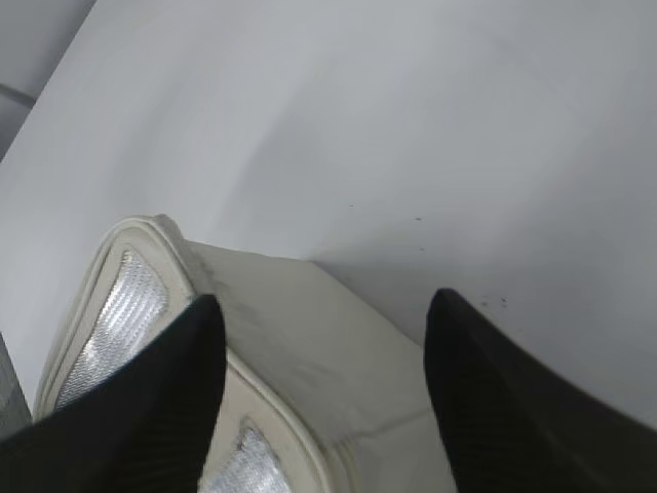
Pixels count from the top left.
Q: If I'm looking through this camera, how far away is the surface at (473, 46)? A rough figure will do.
A: 266 mm
Q: Who's closer to the camera, the surface at (442, 268) or the surface at (282, 250)?
A: The surface at (442, 268)
Q: Checking: how far is the surface at (246, 203) from my camera right now? A rough figure will do.
A: 347 mm
Q: how far the surface at (473, 46) from the surface at (246, 203)
A rough figure will do.
A: 174 mm
Q: Quick one: the surface at (343, 87) or the surface at (597, 130), which is farther out from the camera?
A: The surface at (343, 87)
Q: So how far away from us is the surface at (313, 168) in this picture? A rough figure will do.
A: 318 mm
